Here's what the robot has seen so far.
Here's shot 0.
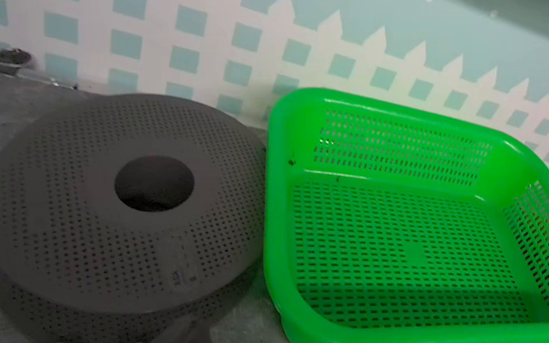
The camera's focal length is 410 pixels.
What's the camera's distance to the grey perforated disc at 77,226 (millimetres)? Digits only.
339

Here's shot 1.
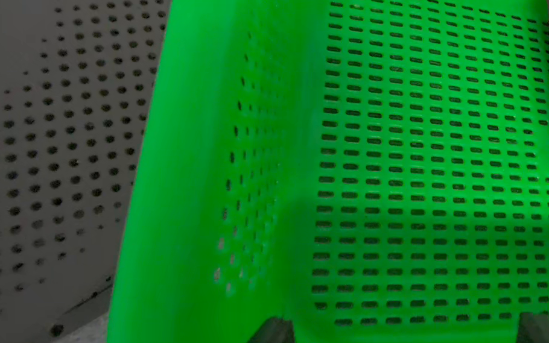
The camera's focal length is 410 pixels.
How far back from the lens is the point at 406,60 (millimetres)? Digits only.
216

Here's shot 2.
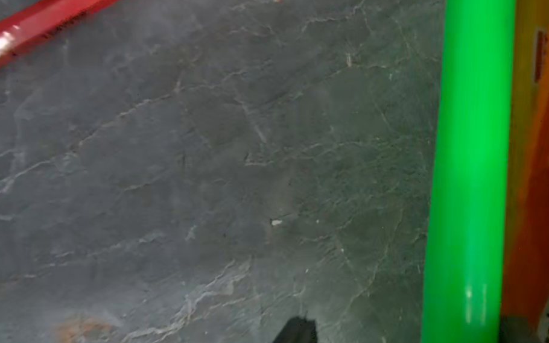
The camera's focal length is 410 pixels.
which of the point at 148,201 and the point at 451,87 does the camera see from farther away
point at 148,201

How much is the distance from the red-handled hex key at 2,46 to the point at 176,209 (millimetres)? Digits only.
78

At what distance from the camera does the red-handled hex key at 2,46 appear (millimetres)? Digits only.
169

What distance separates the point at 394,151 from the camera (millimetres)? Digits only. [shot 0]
508

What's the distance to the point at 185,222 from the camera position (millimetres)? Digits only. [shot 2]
176

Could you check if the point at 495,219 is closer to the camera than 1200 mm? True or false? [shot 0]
True

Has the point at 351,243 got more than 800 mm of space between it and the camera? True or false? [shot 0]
False

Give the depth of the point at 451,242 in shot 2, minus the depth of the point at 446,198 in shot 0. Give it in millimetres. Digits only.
-465

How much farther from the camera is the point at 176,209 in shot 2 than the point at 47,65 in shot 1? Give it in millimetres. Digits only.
30

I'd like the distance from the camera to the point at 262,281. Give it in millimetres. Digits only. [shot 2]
175

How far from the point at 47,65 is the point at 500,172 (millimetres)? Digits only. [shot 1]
201

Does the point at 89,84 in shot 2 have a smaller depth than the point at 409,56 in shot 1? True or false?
True

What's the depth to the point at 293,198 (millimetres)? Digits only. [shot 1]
197

